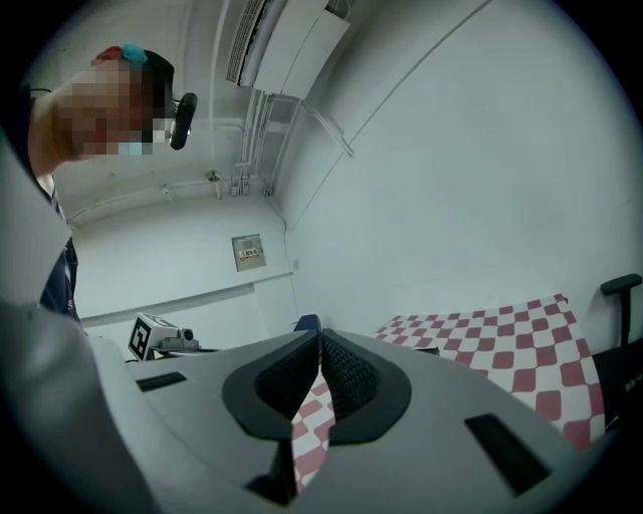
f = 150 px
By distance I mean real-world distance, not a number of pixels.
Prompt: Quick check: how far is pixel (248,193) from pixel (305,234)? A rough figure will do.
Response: From pixel (248,193) to pixel (305,234) it is 1.5 meters.

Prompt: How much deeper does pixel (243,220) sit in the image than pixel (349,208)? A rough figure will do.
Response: Along the optical axis, pixel (243,220) is offset behind pixel (349,208) by 1.2 meters.

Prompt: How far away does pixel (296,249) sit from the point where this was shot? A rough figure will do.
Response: In camera coordinates, pixel (296,249) has a depth of 2.4 meters.

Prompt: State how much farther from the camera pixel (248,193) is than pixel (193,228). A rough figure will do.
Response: The distance from the camera to pixel (248,193) minus the distance to pixel (193,228) comes out to 0.6 meters.

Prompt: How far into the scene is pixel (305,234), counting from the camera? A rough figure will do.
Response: Pixel (305,234) has a depth from the camera of 2.1 meters.

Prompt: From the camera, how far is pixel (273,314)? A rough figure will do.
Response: Measured from the camera, pixel (273,314) is 2.2 meters away.

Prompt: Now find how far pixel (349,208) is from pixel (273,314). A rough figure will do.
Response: The real-world distance between pixel (273,314) and pixel (349,208) is approximately 1.9 meters.

